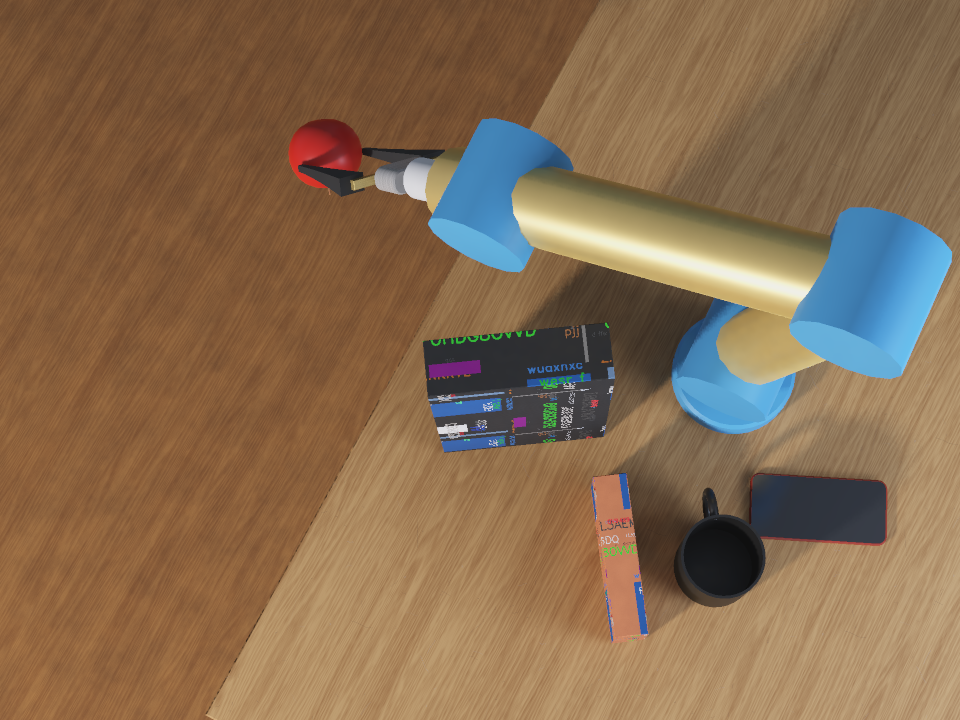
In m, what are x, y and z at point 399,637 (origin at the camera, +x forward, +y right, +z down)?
(1.894, -0.091, 0.313)

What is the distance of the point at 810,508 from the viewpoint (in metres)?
1.904

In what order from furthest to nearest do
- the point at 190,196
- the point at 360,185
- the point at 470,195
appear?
the point at 190,196
the point at 360,185
the point at 470,195

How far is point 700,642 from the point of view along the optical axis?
6.171ft

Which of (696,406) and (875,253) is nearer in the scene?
(875,253)

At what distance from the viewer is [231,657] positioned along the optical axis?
9.092 ft

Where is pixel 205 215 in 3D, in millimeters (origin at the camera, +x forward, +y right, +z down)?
(2955, -483, -254)

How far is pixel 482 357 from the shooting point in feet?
5.431

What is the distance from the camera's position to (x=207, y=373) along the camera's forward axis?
9.472 ft

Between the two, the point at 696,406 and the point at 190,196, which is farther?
the point at 190,196

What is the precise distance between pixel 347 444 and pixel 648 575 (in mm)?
1041

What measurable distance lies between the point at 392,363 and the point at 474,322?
36.03 inches

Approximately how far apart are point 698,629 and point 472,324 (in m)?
0.438

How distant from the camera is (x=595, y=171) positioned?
6.616ft

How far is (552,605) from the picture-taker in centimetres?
189.6

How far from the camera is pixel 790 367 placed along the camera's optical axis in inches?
65.80

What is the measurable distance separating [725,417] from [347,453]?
3.514ft
